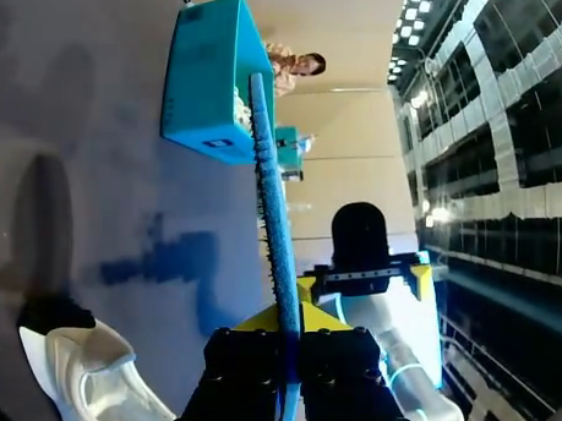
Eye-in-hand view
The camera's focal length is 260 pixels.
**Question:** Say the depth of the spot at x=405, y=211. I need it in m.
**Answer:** 2.24 meters

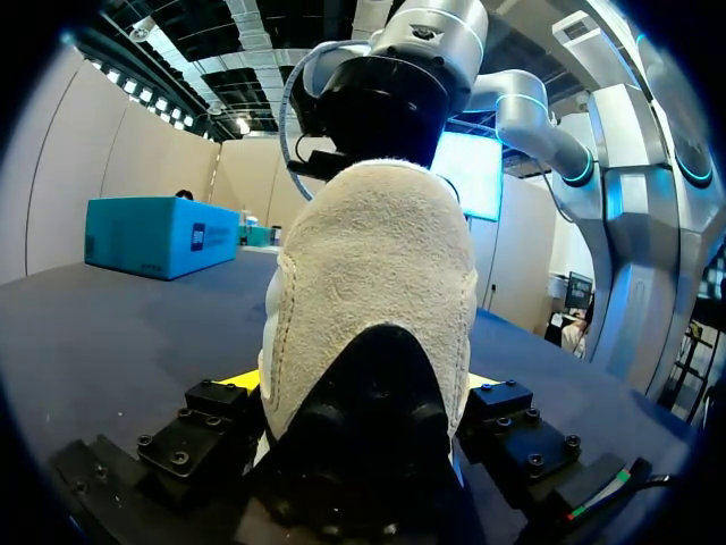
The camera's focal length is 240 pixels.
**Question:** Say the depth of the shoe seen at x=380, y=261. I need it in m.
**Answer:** 0.08 meters

